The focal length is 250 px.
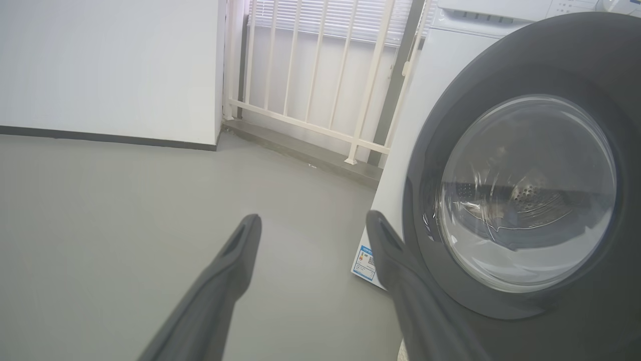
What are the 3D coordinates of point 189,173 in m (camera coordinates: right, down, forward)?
(-0.687, -0.110, 1.252)

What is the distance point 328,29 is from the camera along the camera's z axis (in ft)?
4.54

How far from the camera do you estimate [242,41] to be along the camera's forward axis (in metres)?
1.68

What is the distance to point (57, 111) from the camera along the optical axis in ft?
3.97

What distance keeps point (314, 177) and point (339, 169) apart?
0.575 feet

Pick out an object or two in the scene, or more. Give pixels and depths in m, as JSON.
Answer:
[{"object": "blue label", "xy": [364, 260], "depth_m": 0.765}, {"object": "white railing", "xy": [315, 75], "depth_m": 1.484}]

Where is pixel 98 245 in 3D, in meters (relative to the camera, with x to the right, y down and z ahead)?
(-0.675, 0.154, 0.710)

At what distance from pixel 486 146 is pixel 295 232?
702mm

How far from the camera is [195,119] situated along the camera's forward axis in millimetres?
1451

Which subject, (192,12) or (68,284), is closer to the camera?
(68,284)

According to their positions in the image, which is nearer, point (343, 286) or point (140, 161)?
point (343, 286)

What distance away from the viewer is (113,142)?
4.638ft

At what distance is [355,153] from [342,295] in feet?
3.27

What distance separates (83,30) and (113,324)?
1410mm

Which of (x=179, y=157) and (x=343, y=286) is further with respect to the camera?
(x=179, y=157)

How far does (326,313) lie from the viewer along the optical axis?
67.8 centimetres

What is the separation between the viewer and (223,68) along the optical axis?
5.290 feet

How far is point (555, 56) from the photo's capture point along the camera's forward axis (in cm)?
41.0
